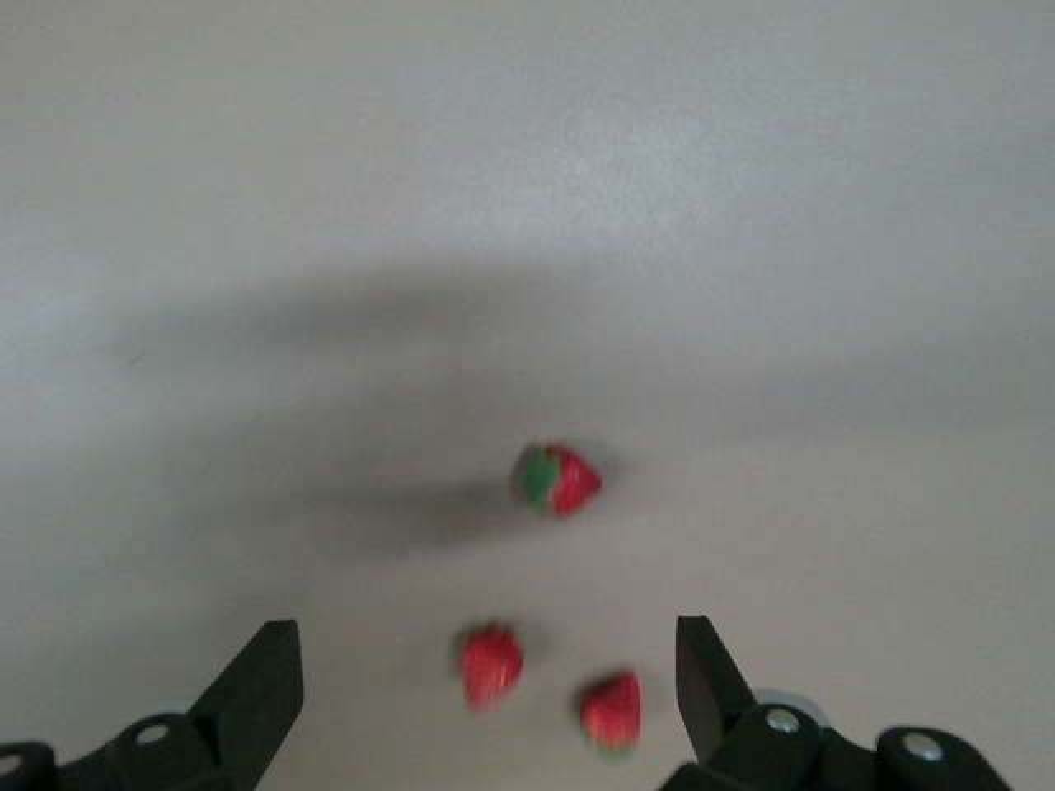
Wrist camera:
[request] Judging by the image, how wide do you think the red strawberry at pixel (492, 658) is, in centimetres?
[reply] Around 2.9 cm across.
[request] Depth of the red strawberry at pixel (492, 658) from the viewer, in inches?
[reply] Depth: 11.8 in.
